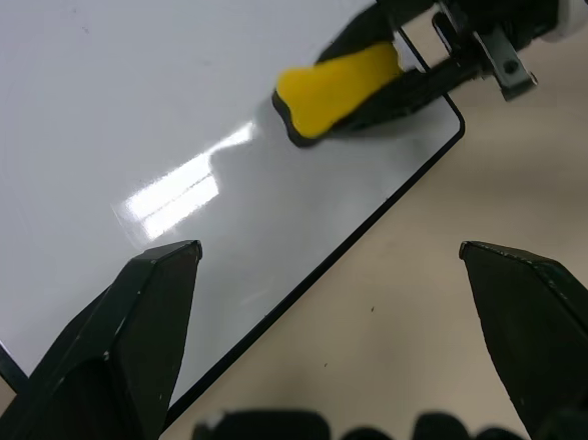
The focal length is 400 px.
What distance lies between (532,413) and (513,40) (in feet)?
0.527

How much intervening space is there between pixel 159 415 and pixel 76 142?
0.110 metres

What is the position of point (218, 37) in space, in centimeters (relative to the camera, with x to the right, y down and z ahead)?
(-3.5, -8.6, 18.4)

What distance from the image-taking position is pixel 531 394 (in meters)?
0.074

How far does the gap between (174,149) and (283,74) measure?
0.200 ft

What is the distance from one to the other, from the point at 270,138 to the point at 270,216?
0.039 meters

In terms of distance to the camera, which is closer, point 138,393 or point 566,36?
point 138,393

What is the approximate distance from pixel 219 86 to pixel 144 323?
0.137 m

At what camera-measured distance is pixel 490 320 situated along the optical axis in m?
0.089

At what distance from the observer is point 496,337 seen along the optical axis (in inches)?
3.40

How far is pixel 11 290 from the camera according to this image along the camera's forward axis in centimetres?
12.4

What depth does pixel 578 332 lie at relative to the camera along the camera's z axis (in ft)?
0.205

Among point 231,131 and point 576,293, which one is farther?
point 231,131

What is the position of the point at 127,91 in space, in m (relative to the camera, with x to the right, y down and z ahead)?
(-0.066, -0.052, 0.158)

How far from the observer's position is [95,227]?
141mm

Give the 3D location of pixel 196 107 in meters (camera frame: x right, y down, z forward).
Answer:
(-0.042, -0.049, 0.171)

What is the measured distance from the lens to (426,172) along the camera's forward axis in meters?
0.224

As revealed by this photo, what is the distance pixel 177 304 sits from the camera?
3.35 inches

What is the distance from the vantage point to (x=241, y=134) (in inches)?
7.06
